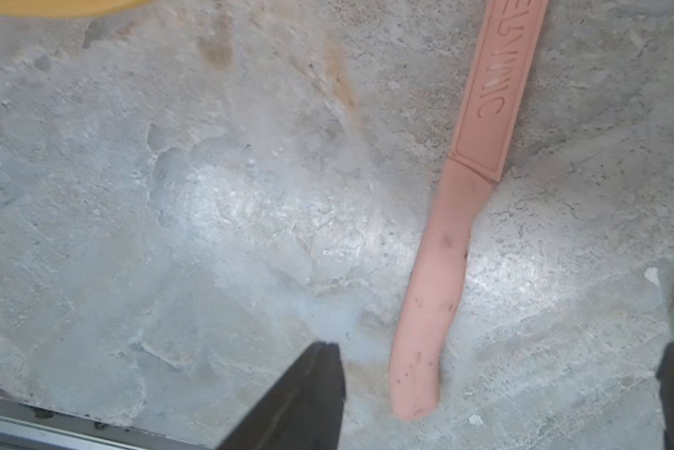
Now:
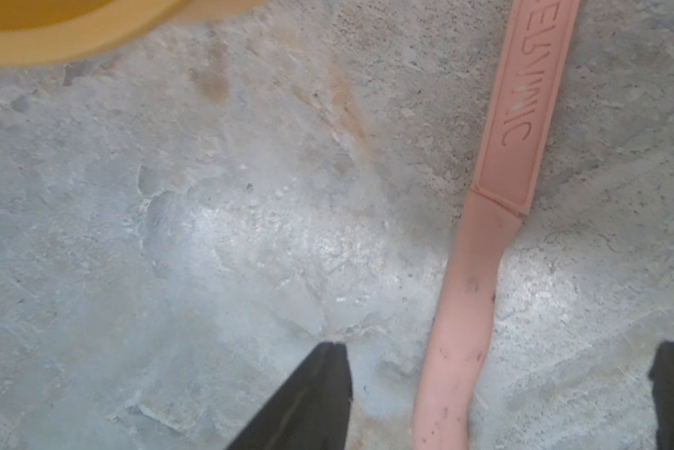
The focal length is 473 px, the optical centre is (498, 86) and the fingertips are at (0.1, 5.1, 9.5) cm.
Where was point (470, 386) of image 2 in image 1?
[442, 335]
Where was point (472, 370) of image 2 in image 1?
[445, 320]
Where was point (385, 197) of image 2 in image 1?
[370, 161]
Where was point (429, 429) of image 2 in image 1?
[403, 371]
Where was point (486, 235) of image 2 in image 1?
[461, 199]
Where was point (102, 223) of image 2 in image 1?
[113, 175]
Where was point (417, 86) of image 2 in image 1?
[403, 61]
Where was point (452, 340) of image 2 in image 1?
[427, 292]
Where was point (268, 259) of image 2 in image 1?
[263, 214]
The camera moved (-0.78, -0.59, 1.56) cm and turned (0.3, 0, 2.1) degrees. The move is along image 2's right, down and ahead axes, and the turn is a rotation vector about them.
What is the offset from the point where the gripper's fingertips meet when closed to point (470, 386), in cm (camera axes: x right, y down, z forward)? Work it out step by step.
In image 1: (442, 335)
Lens distortion: small
Corrected for the turn = (442, 335) rotated by (-0.3, 0, -2.1) degrees = (451, 340)
Disparity in y = 340 - 386 = -46 px
Pixels from centre = 340 - 86 = 254 px
Depth = (focal length * move down - pixels from centre * move ahead) / disparity = (473 * (-0.59) - 254 * 1.56) / (-46) = (-279.07 - 396.24) / (-46) = -675.31 / (-46) = 14.7 cm
Right of the camera: about -0.9 cm
Down from the camera: about 8.7 cm
From the fingertips = (right, down, depth) - fingertips = (-0.9, 8.7, 14.7) - (0.1, 5.1, 9.5) = (-1.0, 3.6, 5.2) cm
Between the fingers? no
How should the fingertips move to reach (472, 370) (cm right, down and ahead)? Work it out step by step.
In image 1: (445, 320)
Lens distortion: small
Corrected for the turn = (445, 320) rotated by (-0.3, 0, -2.1) degrees = (454, 325)
Disparity in y = 325 - 370 = -45 px
Pixels from centre = 325 - 86 = 239 px
Depth = (focal length * move down - pixels from centre * move ahead) / disparity = (473 * (-0.59) - 239 * 1.56) / (-45) = (-279.07 - 372.84) / (-45) = -651.91 / (-45) = 14.5 cm
Right of the camera: about -0.8 cm
Down from the camera: about 8.1 cm
From the fingertips = (right, down, depth) - fingertips = (-0.8, 8.1, 14.5) - (0.1, 5.1, 9.5) = (-0.9, 3.0, 5.0) cm
Between the fingers? no
